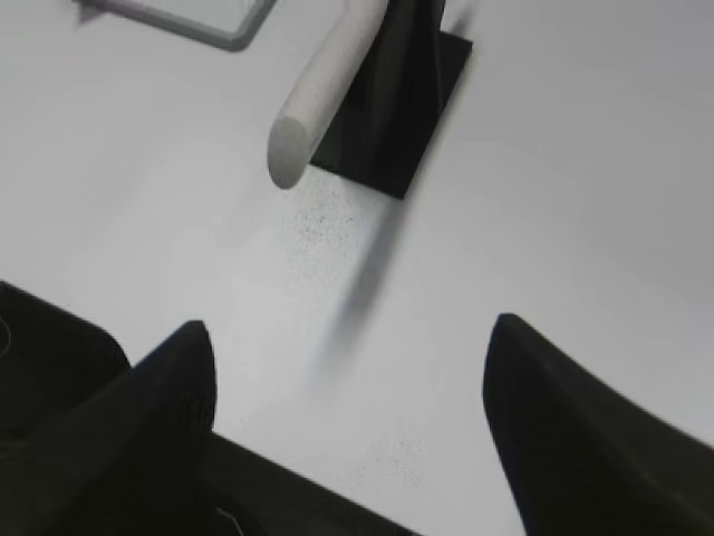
Point x=176, y=66: less than 290 mm from camera? Answer yes or no. -> no
The stand at x=403, y=101: less than 200 mm from camera? Answer yes or no. -> no
Point x=686, y=104: less than 780 mm from camera? Answer yes or no. -> yes
Point x=291, y=380: less than 500 mm from camera? Answer yes or no. -> yes
Point x=663, y=78: less than 800 mm from camera? Answer yes or no. -> yes
Point x=694, y=237: less than 590 mm from camera? Answer yes or no. -> yes
how far between the stand at x=403, y=101 and point x=291, y=380
[millimeters] Number only. -> 210
